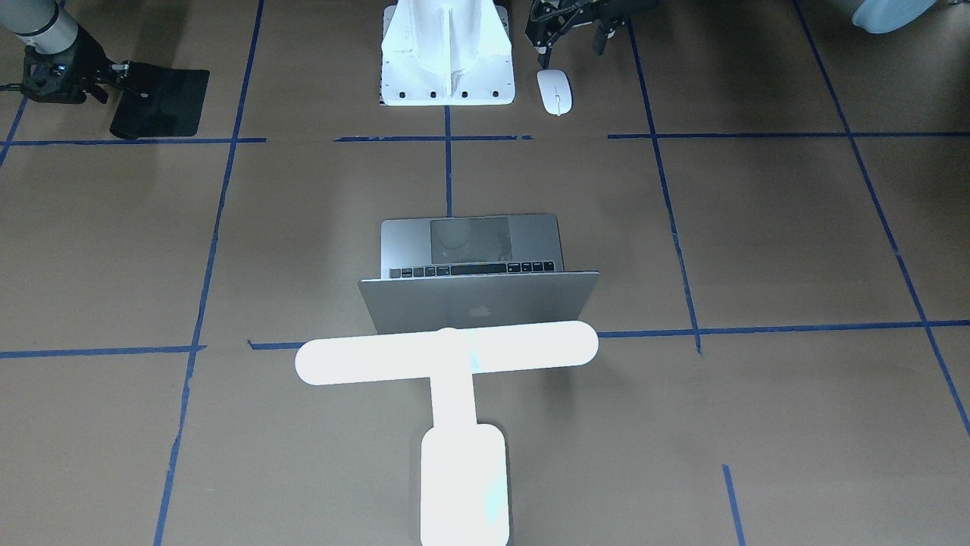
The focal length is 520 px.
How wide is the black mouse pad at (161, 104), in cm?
13.6
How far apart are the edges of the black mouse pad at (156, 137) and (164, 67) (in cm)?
16.2
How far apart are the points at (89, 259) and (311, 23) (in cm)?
62.9
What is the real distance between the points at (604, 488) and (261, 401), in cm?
52.1
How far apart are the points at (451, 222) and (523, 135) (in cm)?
24.2
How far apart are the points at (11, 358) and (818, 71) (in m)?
1.566
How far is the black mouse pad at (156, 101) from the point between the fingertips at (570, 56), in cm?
79.0
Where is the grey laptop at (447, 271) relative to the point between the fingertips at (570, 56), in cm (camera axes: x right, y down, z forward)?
-18.8, 31.4, 10.3
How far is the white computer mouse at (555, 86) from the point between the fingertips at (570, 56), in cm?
26.3
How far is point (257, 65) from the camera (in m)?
1.053
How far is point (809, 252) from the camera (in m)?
0.930
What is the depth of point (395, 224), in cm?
91.2
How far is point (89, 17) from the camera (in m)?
1.083
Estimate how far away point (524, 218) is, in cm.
92.1
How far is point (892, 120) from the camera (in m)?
1.067
